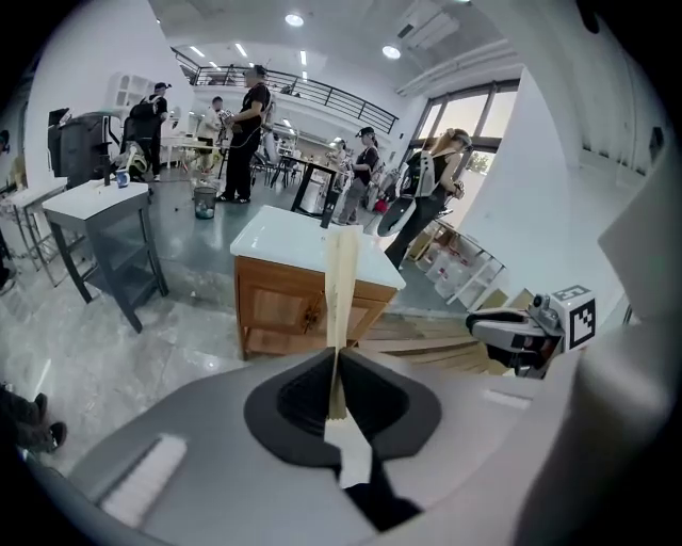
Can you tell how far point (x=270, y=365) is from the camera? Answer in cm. ~8.0 centimetres
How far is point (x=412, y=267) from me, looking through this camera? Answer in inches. ~92.0 inches
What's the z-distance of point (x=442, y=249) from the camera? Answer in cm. ~217.7 centimetres
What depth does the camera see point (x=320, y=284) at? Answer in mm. ~520 millimetres
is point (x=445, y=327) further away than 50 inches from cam yes
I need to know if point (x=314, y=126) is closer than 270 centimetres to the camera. no
